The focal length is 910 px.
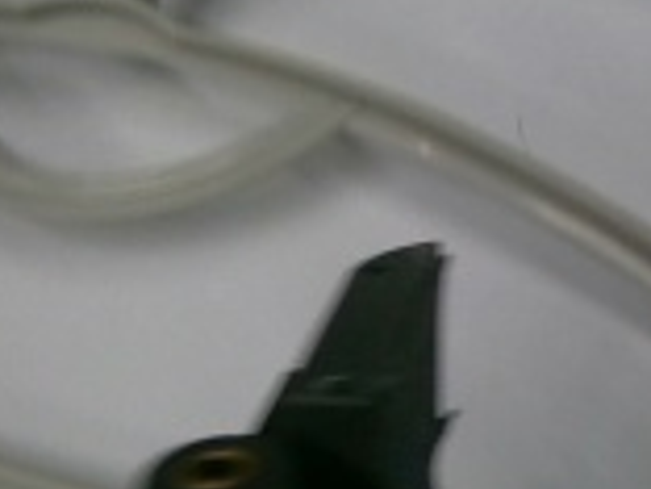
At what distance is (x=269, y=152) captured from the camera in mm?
187

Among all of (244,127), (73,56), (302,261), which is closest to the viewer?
(302,261)

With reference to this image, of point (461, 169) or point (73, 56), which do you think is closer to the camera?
point (461, 169)

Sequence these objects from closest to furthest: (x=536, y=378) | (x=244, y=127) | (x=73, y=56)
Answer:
(x=536, y=378)
(x=244, y=127)
(x=73, y=56)

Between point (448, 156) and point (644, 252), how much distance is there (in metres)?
0.042

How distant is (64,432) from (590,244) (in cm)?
10.6

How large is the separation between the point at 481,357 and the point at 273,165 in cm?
5.7

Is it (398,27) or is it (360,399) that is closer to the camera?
(360,399)

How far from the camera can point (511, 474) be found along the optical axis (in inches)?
6.09

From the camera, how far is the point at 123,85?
0.223 m

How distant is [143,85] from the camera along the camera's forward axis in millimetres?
221

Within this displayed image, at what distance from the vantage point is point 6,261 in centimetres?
20.7

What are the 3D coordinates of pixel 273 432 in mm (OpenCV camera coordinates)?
(-4, 15, 75)

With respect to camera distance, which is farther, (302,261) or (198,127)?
(198,127)

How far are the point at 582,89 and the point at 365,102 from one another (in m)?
0.047

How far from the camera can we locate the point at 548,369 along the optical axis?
16.1 cm

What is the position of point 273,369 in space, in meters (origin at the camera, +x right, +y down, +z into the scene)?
(-0.009, 0.024, 0.178)

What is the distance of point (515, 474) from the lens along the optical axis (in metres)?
0.154

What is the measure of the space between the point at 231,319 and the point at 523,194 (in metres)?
0.062

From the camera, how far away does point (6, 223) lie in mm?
213

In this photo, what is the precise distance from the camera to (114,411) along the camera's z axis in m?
0.183

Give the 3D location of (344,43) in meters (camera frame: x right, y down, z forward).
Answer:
(0.005, -0.046, 0.211)

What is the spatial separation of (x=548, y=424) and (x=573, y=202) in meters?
0.044
